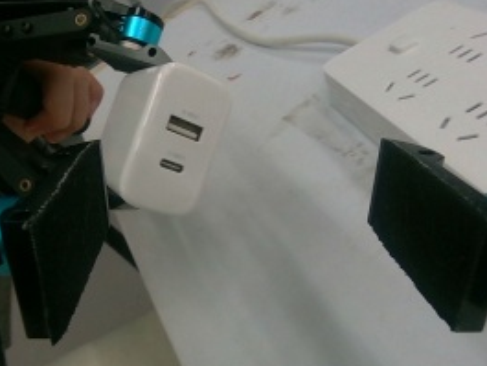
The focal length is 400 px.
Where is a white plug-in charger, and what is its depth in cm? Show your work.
Location: (168, 114)
Opposite edges: (136, 204), (186, 66)
Span in pixels = √((186 − 136)² + (204 − 66)²) = 147 px
Actual span ≈ 4.6 cm
Distance from the camera = focal length × actual span ÷ span in pixels = 400 × 4.6 ÷ 147 = 12.5 cm
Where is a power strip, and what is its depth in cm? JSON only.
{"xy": [465, 83], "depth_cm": 19.4}
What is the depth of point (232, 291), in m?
0.21
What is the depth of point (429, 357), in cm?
15.2
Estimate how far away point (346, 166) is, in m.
0.23
